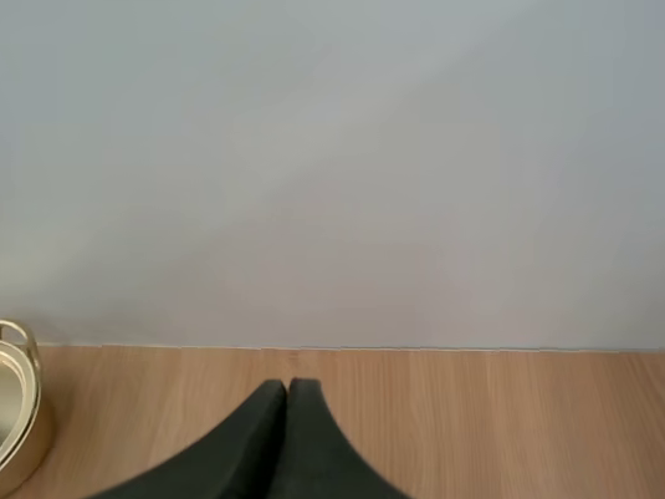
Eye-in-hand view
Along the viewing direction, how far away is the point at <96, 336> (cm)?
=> 58.0 cm
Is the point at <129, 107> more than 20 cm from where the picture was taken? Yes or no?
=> yes
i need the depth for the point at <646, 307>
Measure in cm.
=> 44.9 cm
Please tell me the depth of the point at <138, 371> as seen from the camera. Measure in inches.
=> 22.3 in
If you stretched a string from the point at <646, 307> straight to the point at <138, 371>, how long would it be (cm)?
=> 54.9 cm
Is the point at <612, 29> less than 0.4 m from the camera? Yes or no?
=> yes
